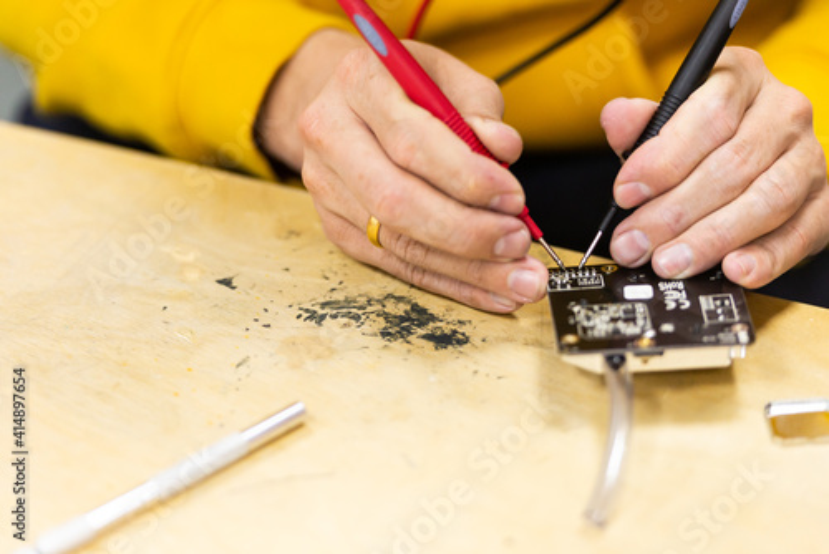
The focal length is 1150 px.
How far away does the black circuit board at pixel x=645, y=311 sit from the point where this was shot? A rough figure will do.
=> 381 millimeters
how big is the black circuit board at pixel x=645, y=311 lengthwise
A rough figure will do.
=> 66 millimeters
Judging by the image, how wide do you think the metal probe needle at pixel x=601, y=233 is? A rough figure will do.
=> 2 millimeters
